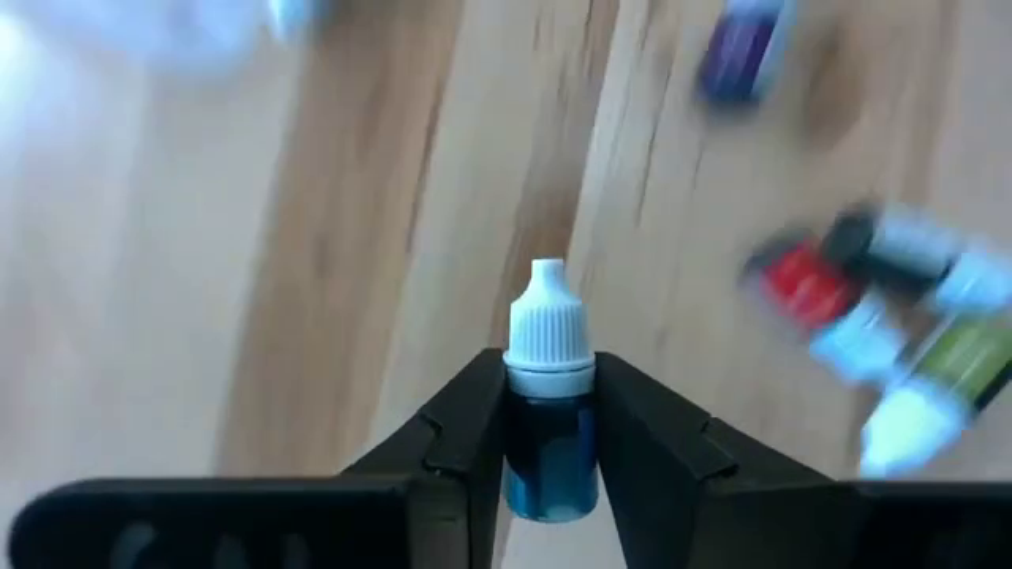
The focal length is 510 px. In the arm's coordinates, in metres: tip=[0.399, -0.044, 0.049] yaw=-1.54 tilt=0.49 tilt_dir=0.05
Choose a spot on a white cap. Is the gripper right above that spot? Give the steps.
White cap: pixel (551, 329)
Going straight down, the gripper lands at: (556, 378)
Offset right in the picture ≈ -0.003 m
Offset up in the picture ≈ 0.009 m
Picture right, in the arm's axes = (cos(yaw), sin(yaw)) = (cos(-1.54), sin(-1.54)) = (0.031, -1.000)
Picture up, in the arm's axes = (-sin(yaw), cos(yaw)) = (1.000, 0.031)
Move = offset right × picture right + offset up × picture up = -0.003 × (0.031, -1.000) + 0.009 × (1.000, 0.031) = (0.009, 0.003) m
New position = tip + move = (0.399, -0.044) + (0.009, 0.003) = (0.408, -0.041) m
Distance to move = √(0.009² + 0.003²) = 0.009 m
Lined up (within 0.02 m)? 0.009 < 0.02, so yes
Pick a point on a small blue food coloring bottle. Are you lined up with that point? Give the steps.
Small blue food coloring bottle: pixel (551, 451)
Going straight down, the gripper lands at: (556, 378)
Offset right in the picture ≈ -0.002 m
Offset up in the picture ≈ -0.012 m
Picture right, in the arm's axes = (cos(yaw), sin(yaw)) = (cos(-1.54), sin(-1.54)) = (0.031, -1.000)
Picture up, in the arm's axes = (-sin(yaw), cos(yaw)) = (1.000, 0.031)
Move = offset right × picture right + offset up × picture up = -0.002 × (0.031, -1.000) + (-0.012) × (1.000, 0.031) = (-0.012, 0.002) m
New position = tip + move = (0.399, -0.044) + (-0.012, 0.002) = (0.387, -0.042) m
Distance to move = √((-0.012)² + 0.002²) = 0.012 m
Lined up (within 0.02 m)? 0.012 < 0.02, so yes
